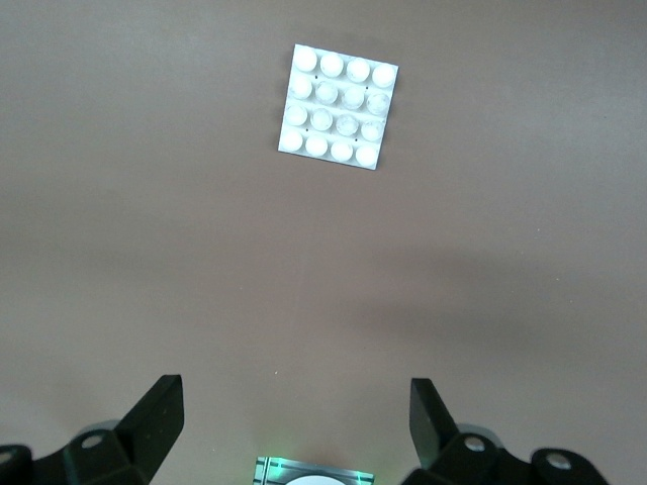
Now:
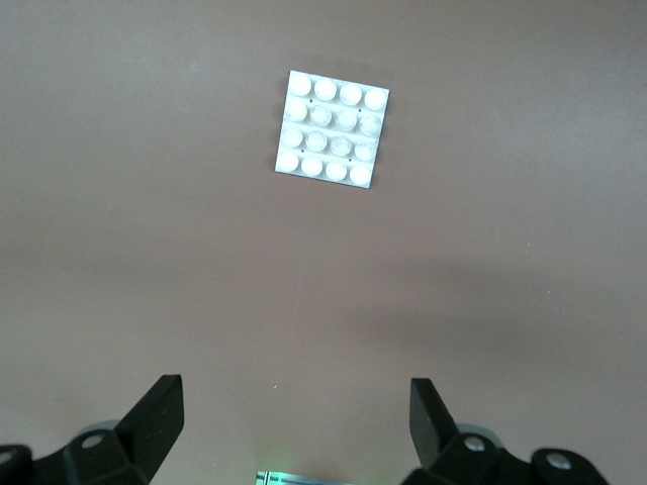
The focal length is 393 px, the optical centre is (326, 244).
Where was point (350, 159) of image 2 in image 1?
[356, 138]
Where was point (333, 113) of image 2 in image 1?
[339, 90]
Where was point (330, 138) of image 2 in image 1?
[335, 117]
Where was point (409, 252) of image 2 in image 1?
[416, 236]
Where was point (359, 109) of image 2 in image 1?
[366, 86]
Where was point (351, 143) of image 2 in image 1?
[357, 122]
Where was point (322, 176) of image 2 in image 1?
[327, 156]
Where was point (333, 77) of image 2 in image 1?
[339, 52]
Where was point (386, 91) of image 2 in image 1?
[395, 67]
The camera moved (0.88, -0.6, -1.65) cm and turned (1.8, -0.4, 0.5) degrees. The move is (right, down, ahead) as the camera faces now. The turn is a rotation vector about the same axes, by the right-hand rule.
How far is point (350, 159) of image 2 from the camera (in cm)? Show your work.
Same point in image 1: (356, 138)
Lens distortion: small
With the camera's turn undone = (356, 138) rotated by (-1.8, 0.4, -0.5) degrees = (358, 151)
Disparity in x = 358 − 350 = 8 px, too small to triangulate
Depth ≈ 51.6 cm
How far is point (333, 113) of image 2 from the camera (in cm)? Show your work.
Same point in image 1: (339, 90)
Lens distortion: small
With the camera's turn undone = (339, 90) rotated by (-1.8, 0.4, -0.5) degrees = (340, 104)
Disparity in y = 104 − 113 = -9 px, too small to triangulate
Depth ≈ 50.0 cm
